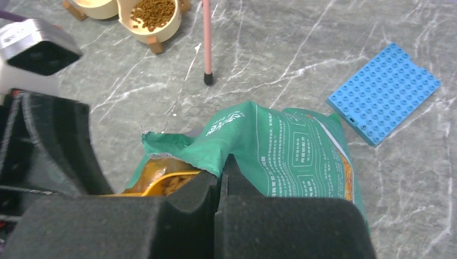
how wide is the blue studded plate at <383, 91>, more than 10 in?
no
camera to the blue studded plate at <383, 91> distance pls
18.2 in
